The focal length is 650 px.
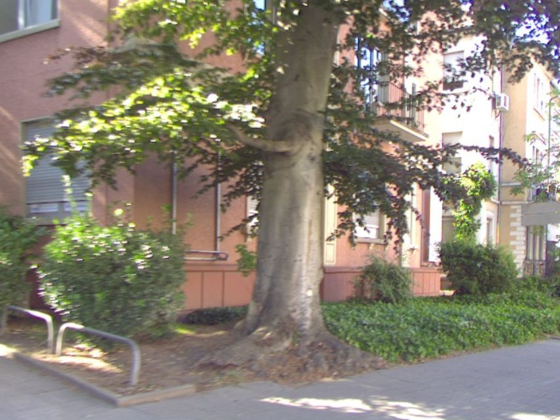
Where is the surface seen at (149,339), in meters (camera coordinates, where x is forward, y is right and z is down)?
(8.64, -1.76, 1.67)

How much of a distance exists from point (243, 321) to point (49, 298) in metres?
2.66

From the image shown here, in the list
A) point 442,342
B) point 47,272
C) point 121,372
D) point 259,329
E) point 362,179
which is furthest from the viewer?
point 442,342

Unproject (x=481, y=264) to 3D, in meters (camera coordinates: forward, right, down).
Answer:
(17.01, 5.16, 1.36)

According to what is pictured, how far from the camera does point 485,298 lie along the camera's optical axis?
16547mm

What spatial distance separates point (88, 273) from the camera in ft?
25.6

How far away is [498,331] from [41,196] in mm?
9125

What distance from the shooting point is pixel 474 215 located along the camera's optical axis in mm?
29543

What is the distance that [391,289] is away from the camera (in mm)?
14167

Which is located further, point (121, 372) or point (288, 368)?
point (288, 368)

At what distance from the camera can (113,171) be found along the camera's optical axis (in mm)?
11490

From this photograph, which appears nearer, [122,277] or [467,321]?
[122,277]

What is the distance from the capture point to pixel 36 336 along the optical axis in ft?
30.9

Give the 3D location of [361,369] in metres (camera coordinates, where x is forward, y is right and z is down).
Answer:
(8.49, 1.06, 2.02)

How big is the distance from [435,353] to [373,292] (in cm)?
480

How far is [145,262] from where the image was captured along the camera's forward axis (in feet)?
26.1

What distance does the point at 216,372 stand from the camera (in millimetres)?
7707

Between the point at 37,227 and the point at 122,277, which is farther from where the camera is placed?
the point at 37,227

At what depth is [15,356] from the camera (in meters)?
8.19

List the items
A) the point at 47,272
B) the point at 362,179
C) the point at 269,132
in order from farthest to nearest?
the point at 362,179
the point at 269,132
the point at 47,272

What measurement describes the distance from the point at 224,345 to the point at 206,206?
205 inches

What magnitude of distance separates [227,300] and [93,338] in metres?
5.45

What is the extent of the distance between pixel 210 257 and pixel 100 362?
5264 mm
